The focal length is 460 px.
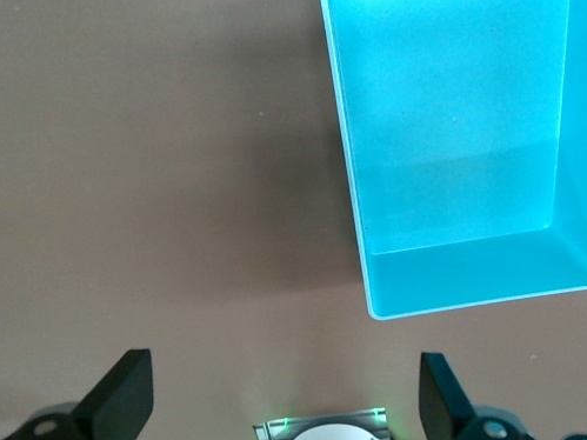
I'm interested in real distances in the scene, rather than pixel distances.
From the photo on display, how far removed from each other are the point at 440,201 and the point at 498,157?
78mm

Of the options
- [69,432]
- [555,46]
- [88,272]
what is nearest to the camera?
[69,432]

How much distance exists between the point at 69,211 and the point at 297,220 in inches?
9.93

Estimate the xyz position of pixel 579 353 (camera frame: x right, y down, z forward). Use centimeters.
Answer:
(39.7, 18.6, 61.4)

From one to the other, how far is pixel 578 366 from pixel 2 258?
763mm

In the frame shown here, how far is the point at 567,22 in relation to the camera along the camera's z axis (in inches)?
15.87

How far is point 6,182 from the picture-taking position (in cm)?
50.2

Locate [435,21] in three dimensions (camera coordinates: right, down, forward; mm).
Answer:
(132, -185, 407)

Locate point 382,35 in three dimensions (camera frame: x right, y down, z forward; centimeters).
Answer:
(8.4, -17.3, 41.5)

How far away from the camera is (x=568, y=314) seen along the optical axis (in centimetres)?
57.9

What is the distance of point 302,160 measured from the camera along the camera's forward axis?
18.96 inches

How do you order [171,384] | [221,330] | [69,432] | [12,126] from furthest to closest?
[171,384], [221,330], [12,126], [69,432]

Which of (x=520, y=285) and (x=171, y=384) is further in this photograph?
(x=171, y=384)

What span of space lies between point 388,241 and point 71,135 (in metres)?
0.360

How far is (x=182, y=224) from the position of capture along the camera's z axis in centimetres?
52.3

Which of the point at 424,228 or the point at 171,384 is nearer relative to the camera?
the point at 424,228

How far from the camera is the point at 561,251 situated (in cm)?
47.8

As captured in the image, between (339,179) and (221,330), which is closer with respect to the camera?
(339,179)

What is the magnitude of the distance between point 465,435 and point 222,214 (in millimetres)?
431

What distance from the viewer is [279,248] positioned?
0.536 meters

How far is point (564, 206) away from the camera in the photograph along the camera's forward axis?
47.7cm

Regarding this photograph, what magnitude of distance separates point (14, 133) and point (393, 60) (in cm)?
38.9

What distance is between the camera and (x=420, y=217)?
511 mm
